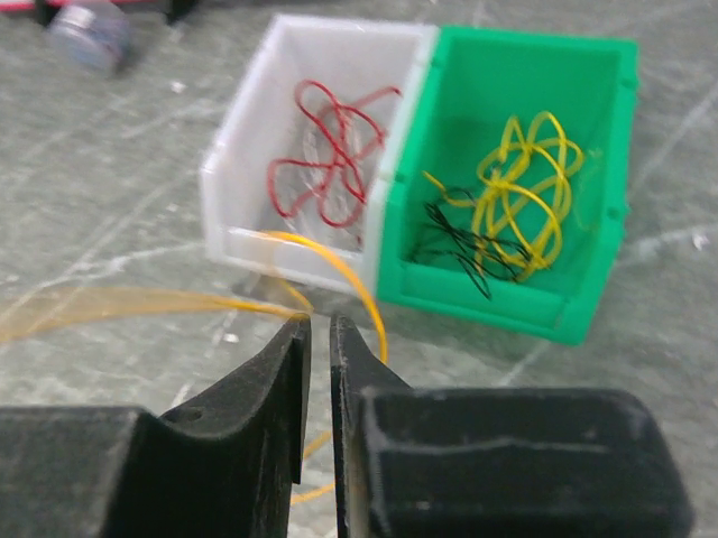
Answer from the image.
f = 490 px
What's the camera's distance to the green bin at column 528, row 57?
0.314 m.
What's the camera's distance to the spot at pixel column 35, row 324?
0.365 m.
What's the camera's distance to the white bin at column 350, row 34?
0.340 m.
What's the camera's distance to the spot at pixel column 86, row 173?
0.422 m.
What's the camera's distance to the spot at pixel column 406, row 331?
0.323 m.
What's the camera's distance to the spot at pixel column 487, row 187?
0.344 m.
